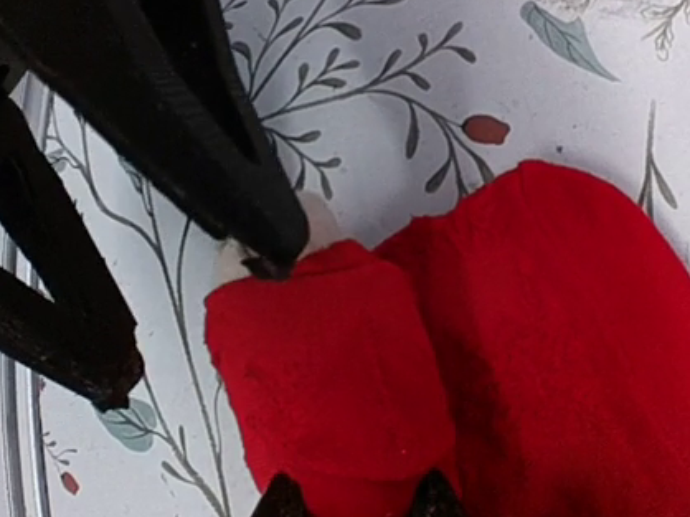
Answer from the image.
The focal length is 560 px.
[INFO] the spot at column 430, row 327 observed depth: 4.4 inches.
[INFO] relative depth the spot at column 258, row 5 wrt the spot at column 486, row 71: 1.4 inches.
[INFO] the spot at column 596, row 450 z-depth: 3.6 inches.
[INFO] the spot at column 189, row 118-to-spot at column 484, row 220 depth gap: 1.7 inches.
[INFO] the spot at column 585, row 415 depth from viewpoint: 3.7 inches.
